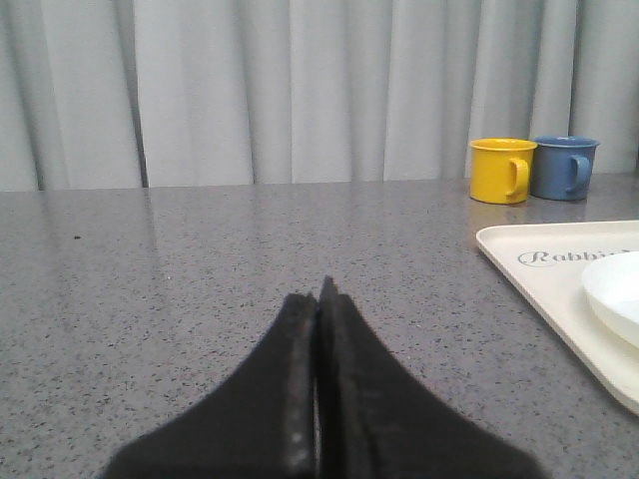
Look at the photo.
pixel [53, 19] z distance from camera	63.9 centimetres
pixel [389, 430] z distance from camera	6.4 centimetres
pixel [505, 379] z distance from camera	27.1 centimetres
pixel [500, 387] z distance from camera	26.4 centimetres
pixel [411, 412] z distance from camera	6.9 centimetres
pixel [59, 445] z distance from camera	23.3 centimetres
